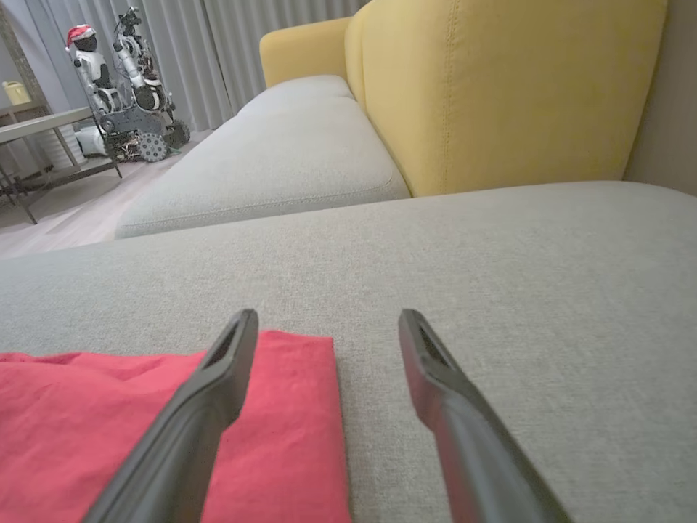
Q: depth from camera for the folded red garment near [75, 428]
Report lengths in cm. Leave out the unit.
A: 15.0
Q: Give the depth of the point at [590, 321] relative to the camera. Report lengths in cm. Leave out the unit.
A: 23.5
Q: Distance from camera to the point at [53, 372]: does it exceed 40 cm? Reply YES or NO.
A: NO
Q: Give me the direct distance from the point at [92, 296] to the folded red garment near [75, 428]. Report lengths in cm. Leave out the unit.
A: 21.3
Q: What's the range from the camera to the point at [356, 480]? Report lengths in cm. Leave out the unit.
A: 16.2
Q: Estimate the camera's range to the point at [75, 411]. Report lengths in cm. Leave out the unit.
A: 15.5
